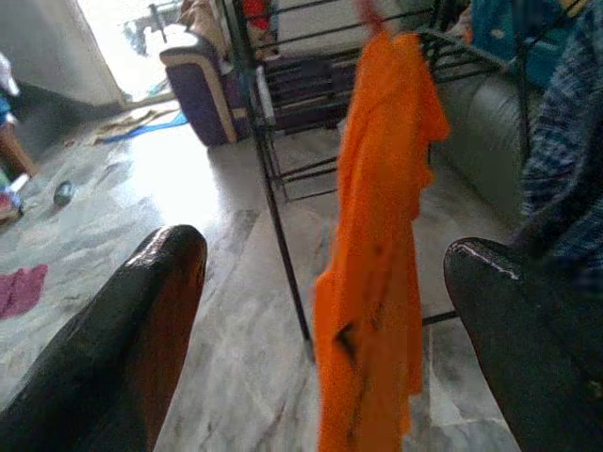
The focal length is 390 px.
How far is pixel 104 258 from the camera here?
1.26 m

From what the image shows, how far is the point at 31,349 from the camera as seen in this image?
101.1 centimetres

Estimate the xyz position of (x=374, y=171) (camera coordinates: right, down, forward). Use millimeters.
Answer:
(35, -26, 193)

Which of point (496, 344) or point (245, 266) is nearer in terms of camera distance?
point (496, 344)

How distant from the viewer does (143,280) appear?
0.228ft

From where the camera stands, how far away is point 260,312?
977 mm

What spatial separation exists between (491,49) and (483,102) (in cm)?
12.8

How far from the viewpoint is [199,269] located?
0.319ft

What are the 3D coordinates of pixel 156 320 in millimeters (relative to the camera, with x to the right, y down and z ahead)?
(-27, 18, 68)

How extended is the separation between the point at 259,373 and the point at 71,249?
2.960 ft

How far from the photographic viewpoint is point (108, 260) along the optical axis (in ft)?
4.08

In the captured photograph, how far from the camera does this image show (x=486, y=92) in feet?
3.01

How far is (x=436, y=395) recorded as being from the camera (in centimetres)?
75.2

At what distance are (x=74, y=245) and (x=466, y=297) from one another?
4.983ft

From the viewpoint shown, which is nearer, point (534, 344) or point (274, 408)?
point (534, 344)

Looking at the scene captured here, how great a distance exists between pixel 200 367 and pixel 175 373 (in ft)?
2.90

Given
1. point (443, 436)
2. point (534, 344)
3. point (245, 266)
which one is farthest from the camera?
point (245, 266)

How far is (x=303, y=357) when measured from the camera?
86.0 cm

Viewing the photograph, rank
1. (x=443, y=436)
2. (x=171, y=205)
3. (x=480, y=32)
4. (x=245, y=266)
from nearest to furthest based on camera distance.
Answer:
(x=443, y=436) → (x=480, y=32) → (x=245, y=266) → (x=171, y=205)

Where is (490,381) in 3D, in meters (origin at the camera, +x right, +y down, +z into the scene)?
(0.040, 0.034, 0.081)

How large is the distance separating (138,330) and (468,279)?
6.9 centimetres

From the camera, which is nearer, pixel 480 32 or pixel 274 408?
pixel 274 408

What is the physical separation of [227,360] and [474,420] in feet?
1.75
